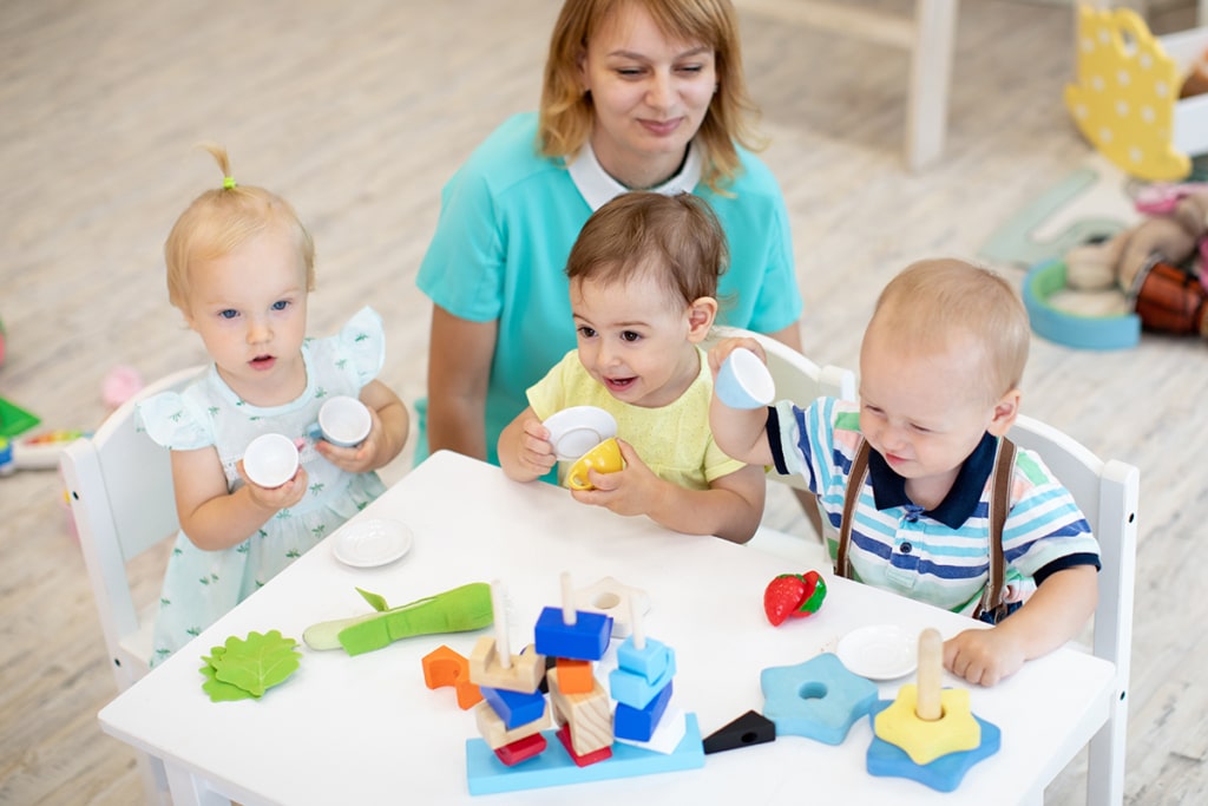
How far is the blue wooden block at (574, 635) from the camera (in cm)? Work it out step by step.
Opposite edges: (534, 633), (612, 633)
Actual span ≈ 5.9 cm
Span in pixels = 612 - 534 = 78 px
Focal length ≈ 1450 px
Depth = focal length * actual span / span in pixels = 1450 * 5.9 / 78 = 109.7 cm
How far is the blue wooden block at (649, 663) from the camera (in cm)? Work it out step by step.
Opposite edges: (617, 661), (675, 661)
Actual span ≈ 4.5 cm
Span in pixels = 675 - 617 = 58 px
Depth = focal length * actual span / span in pixels = 1450 * 4.5 / 58 = 112.5 cm
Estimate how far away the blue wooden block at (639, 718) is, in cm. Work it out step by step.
Opposite edges: (613, 718), (671, 696)
Actual span ≈ 4.9 cm
Span in pixels = sqrt((671 - 613)^2 + (718 - 696)^2) = 62 px
Depth = focal length * actual span / span in pixels = 1450 * 4.9 / 62 = 114.6 cm
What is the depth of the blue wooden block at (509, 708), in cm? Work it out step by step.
Opposite edges: (483, 698), (546, 703)
Actual span ≈ 4.8 cm
Span in pixels = sqrt((546 - 483)^2 + (703 - 698)^2) = 63 px
Depth = focal length * actual span / span in pixels = 1450 * 4.8 / 63 = 110.5 cm
